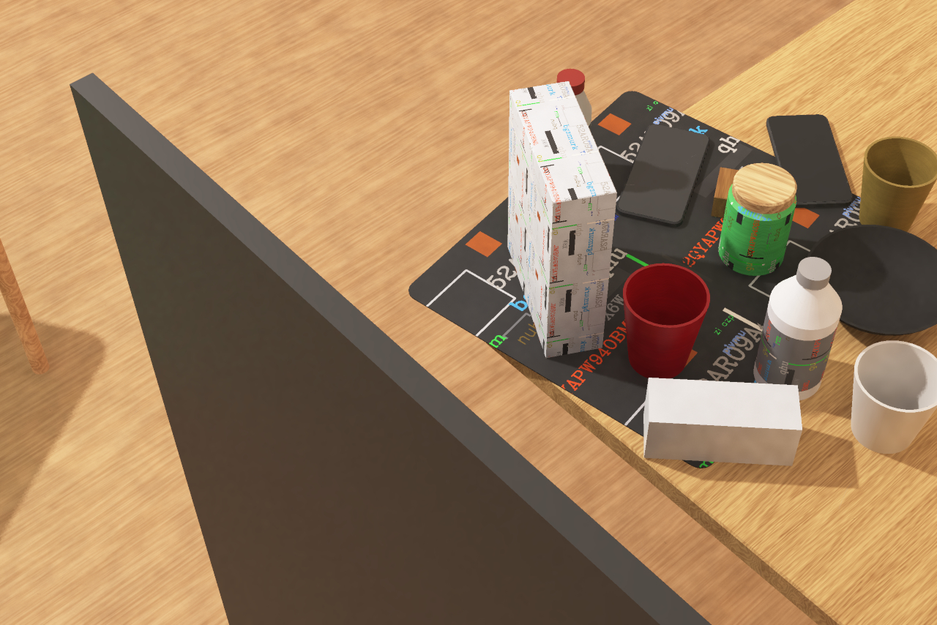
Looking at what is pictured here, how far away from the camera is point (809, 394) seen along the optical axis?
135.2 centimetres

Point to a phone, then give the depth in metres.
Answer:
(663,176), 1.557 metres

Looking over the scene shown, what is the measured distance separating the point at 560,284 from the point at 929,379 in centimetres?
35.9

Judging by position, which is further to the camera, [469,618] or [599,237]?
[599,237]

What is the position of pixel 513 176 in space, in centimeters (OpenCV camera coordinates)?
(4.6, -13.9, 139.0)

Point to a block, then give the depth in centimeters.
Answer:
[722,421], 126.5 centimeters

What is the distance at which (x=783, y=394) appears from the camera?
128.5 centimetres

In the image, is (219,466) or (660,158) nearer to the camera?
(219,466)

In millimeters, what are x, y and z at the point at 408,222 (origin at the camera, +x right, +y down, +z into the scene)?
(-109, -165, 2502)

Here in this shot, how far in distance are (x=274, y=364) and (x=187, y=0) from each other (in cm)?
215.1

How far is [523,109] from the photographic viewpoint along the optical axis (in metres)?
1.312

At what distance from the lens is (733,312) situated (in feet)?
4.693

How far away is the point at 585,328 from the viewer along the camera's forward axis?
4.498 ft

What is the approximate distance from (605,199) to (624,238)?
269 mm

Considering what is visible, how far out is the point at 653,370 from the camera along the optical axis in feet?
4.458

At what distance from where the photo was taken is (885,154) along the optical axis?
58.63 inches

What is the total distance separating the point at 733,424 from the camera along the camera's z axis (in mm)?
1263

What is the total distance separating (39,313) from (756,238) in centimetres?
141.1

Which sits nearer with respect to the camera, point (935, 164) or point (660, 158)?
point (935, 164)
